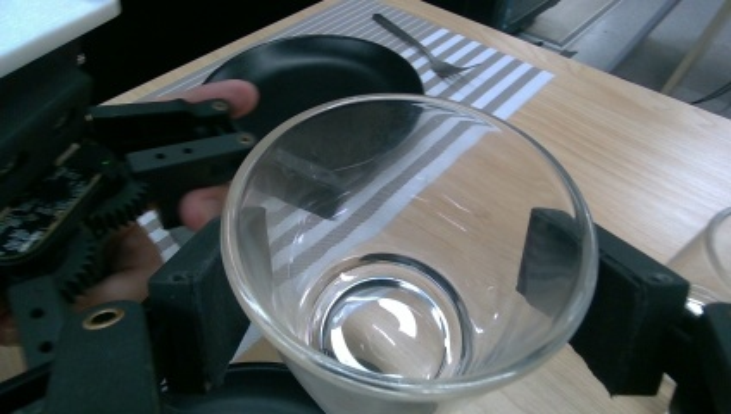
Q1. Less than 53 centimetres between the lens and the spot at x=218, y=69?
A1. Yes.

Q2. Find the distance between the spot at x=542, y=54 and the camera. Use centimeters. Digits only.
A2. 41.9

Q3. What's the distance to the spot at x=673, y=280 from the camera position? Use centimeters. Digits only.
A3. 6.6

Q4. I want to know how far the spot at x=142, y=269 is from the camera. Use centimeters. Digits only.
A4. 14.9

Q5. closest to cam between the spot at x=364, y=59 and the spot at x=452, y=211?
A5. spot at x=452, y=211

Q6. Is the camera more than 10 centimetres away from the spot at x=640, y=181?
A6. Yes.

